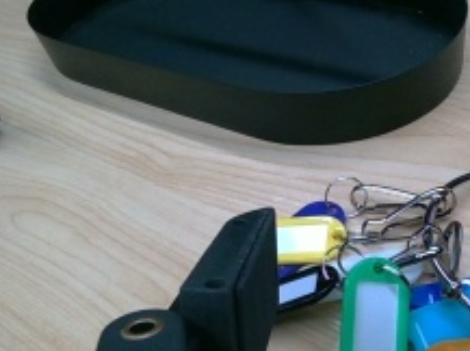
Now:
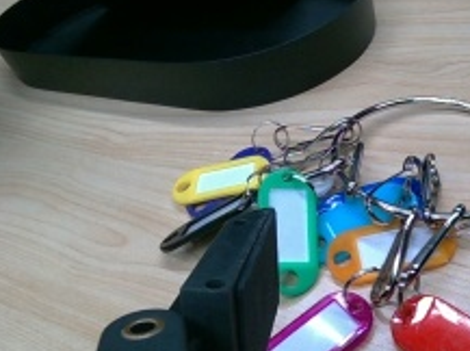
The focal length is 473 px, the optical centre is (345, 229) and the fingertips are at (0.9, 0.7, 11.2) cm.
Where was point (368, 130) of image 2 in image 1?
[460, 200]
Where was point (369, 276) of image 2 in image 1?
out of view
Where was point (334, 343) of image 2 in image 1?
out of view
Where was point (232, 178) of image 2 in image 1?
[300, 242]
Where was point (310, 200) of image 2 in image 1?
[403, 297]
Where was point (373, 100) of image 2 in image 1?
[464, 161]
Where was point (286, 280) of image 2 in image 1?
out of view
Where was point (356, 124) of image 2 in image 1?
[449, 194]
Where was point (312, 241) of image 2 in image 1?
[401, 349]
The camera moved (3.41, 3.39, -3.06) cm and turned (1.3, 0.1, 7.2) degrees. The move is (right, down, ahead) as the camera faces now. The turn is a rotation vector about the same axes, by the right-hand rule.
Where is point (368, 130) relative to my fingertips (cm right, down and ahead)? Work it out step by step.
Match in image 1: (460, 200)
Lens distortion: small
Without the rotation = (460, 200) rotated by (-1.3, -0.1, -7.2) degrees = (455, 197)
Shift in x = 455 - 368 = 87 px
Pixels from centre = 455 - 345 = 110 px
Depth = (focal length × move right - pixels from centre × move ahead) / shift = (473 × 3.41 - 110 × (-3.06)) / 87 = (1612.93 - (-336.6)) / 87 = 1949.53 / 87 = 22.4 cm
Right of the camera = (x - centre x) × depth / focal length = (368 - 345) × 22.4 / 473 = 1.1 cm
Down from the camera = (y - centre y) × depth / focal length = (130 - 229) × 22.4 / 473 = -4.7 cm
From the fingertips = (right, down, depth) - fingertips = (1.1, -4.7, 22.4) - (0.9, 0.7, 11.2) = (0.2, -5.4, 11.2) cm
Between the fingers? no
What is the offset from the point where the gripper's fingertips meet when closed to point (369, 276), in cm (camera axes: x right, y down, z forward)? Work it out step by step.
Match in image 1: out of view, so can't triangulate
Depth ≈ 16.7 cm
Right of the camera = (x - centre x) × depth / focal length = (369 - 345) × 16.7 / 473 = 0.8 cm
Down from the camera = (y - centre y) × depth / focal length = (276 - 229) × 16.7 / 473 = 1.7 cm
From the fingertips = (right, down, depth) - fingertips = (0.8, 1.7, 16.7) - (0.9, 0.7, 11.2) = (-0.1, 1.0, 5.5) cm
Between the fingers? no
